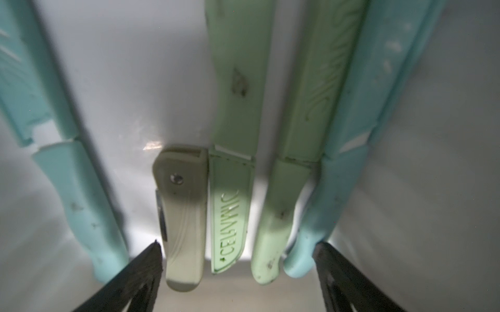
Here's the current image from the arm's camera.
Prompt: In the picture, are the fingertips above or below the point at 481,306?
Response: Above

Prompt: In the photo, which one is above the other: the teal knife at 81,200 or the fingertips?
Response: The teal knife at 81,200

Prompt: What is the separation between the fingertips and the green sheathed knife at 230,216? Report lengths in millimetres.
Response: Approximately 28 millimetres

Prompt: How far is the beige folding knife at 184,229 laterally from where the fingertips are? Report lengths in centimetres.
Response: Left by 2.7 centimetres

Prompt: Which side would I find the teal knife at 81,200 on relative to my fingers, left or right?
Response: Left

